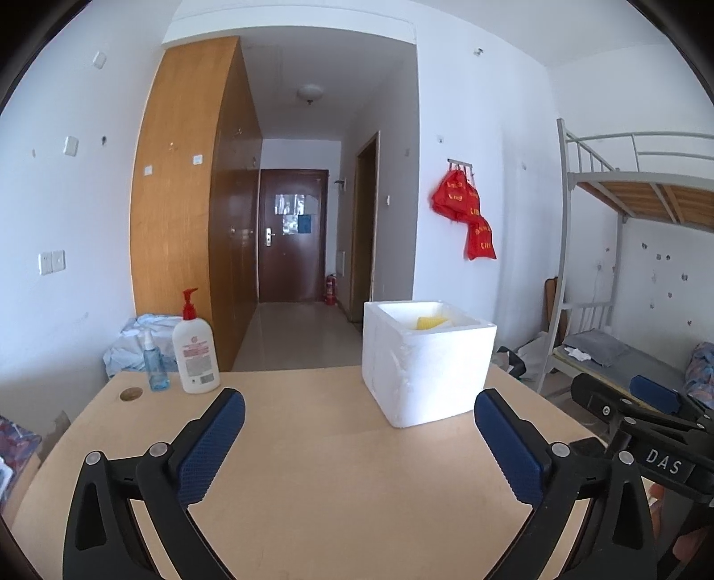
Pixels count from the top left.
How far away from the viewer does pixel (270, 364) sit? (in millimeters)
approximately 2146 mm
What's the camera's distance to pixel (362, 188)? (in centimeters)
approximately 279.1 cm
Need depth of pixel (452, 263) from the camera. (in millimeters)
approximately 1724 mm
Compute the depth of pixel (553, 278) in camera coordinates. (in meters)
approximately 2.027 m
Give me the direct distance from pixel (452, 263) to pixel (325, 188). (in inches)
approximately 110.5 in
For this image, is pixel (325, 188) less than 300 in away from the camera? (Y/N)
Y
